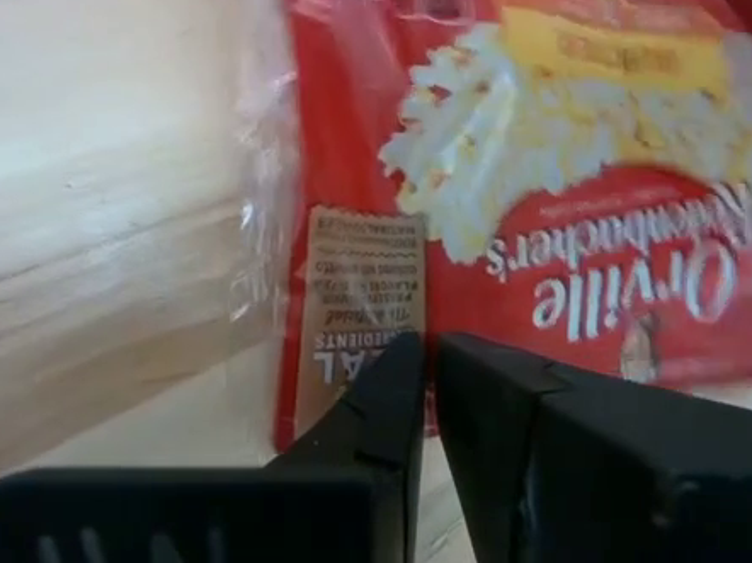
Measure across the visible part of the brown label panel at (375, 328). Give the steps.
Physical size: about 2.5 cm
Endpoints: (304, 322), (422, 332)
Size in pixels = sqrt((422 - 304)^2 + (332 - 322)^2) = 118 px
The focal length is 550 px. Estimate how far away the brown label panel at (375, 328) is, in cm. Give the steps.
Distance = focal length * physical size / size in pixels = 550 * 2.5 / 118 = 11.7 cm
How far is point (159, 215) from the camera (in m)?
0.105
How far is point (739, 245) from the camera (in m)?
0.144
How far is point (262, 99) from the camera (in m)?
0.113
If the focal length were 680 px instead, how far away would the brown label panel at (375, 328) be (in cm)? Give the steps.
Distance = focal length * physical size / size in pixels = 680 * 2.5 / 118 = 14.4 cm
